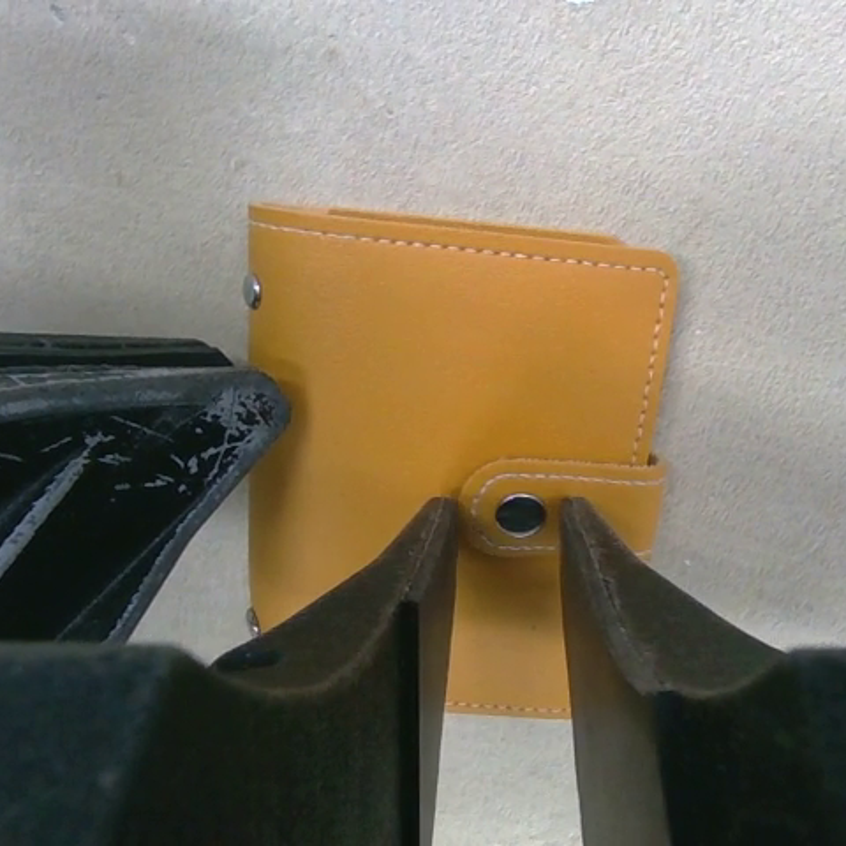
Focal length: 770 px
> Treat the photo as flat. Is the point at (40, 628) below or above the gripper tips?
In the photo, the point at (40, 628) is below the gripper tips.
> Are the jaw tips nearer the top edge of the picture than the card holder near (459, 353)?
No.
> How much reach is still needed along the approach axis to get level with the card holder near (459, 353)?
In the pointing direction, the distance still to close between the jaws and the card holder near (459, 353) is 20 mm.
